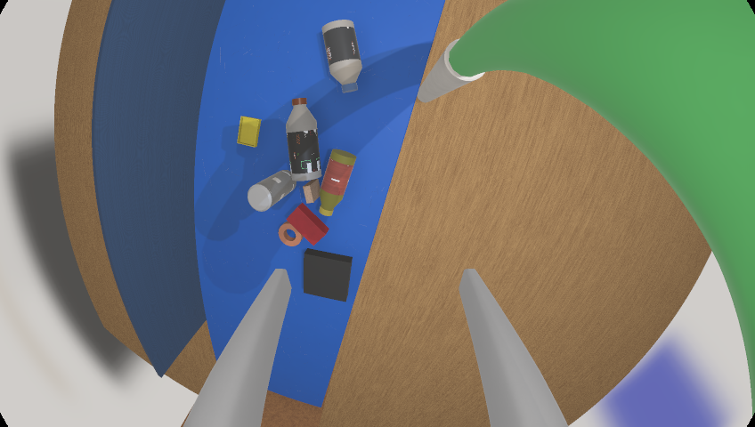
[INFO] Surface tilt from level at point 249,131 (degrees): 0
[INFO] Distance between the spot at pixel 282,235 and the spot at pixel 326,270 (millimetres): 136
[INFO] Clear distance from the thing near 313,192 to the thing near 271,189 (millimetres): 36
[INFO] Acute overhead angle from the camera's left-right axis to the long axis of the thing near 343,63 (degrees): 80
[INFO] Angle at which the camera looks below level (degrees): 68
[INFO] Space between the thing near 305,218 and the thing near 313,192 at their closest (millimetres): 36
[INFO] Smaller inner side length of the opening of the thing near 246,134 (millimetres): 47
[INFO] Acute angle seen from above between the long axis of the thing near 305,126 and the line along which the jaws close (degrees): 87
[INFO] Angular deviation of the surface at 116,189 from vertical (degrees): 0
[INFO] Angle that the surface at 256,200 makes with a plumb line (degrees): 90
